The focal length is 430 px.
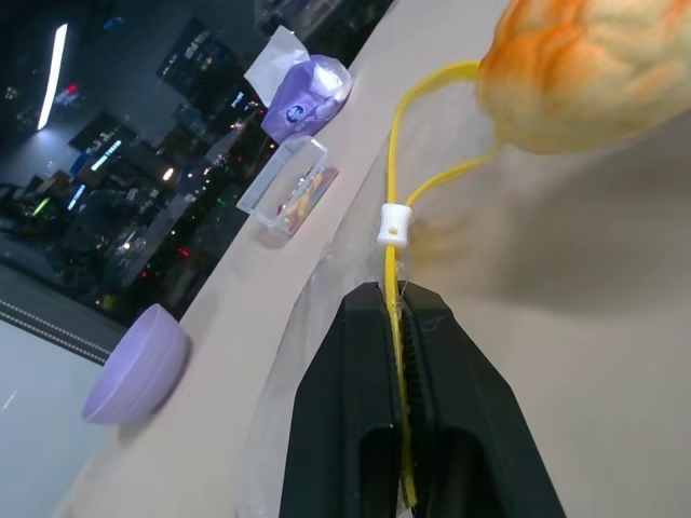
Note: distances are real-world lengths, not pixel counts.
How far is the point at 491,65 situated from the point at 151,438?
432 millimetres

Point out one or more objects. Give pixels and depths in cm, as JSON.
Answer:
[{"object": "snack", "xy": [593, 69], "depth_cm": 9.7}]

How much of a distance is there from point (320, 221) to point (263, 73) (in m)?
0.34

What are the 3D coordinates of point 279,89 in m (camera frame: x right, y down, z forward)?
(-0.097, -0.254, 0.622)

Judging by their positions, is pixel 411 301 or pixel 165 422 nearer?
pixel 411 301

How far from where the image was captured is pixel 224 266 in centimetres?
58.1

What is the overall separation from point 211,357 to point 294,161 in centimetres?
21.6

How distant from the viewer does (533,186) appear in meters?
0.21

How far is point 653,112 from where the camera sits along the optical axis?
0.332 feet

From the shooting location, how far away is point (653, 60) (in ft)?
0.31

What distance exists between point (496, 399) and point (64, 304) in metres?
0.74

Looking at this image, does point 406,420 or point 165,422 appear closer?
point 406,420

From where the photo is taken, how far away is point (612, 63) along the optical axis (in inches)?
3.60

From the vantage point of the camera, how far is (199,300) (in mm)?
580

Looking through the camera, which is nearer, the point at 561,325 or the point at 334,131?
the point at 561,325

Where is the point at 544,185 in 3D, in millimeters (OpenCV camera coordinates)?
(94, -37, 202)

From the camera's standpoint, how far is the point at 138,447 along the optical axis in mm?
425

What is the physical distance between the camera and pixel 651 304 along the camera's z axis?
0.14m
